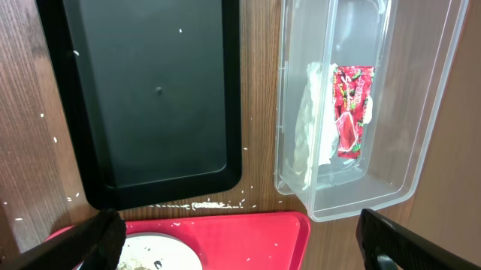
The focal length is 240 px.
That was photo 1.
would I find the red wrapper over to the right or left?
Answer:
right
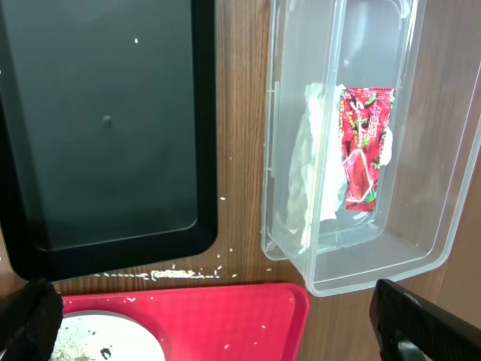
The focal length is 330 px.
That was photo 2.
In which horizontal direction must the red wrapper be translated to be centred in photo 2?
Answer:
left
